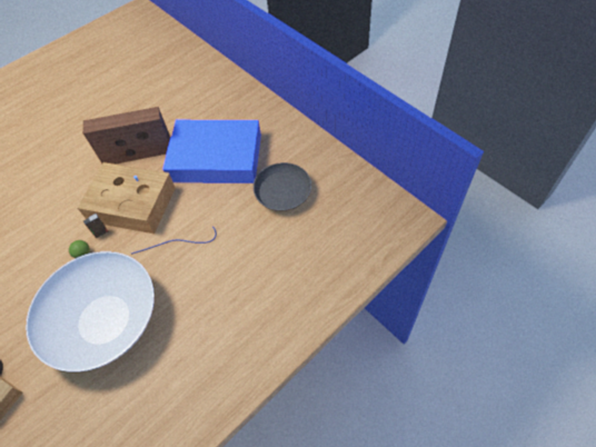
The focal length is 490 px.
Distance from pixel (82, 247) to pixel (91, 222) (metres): 0.051
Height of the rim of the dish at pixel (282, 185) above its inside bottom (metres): 0.020
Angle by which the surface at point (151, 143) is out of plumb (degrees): 1
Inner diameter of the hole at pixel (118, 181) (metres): 0.024
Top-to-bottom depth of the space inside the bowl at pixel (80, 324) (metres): 0.061
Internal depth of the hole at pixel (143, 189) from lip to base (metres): 0.013
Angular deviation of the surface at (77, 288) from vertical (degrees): 54
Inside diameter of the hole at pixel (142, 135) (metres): 0.027
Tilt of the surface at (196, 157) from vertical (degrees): 90
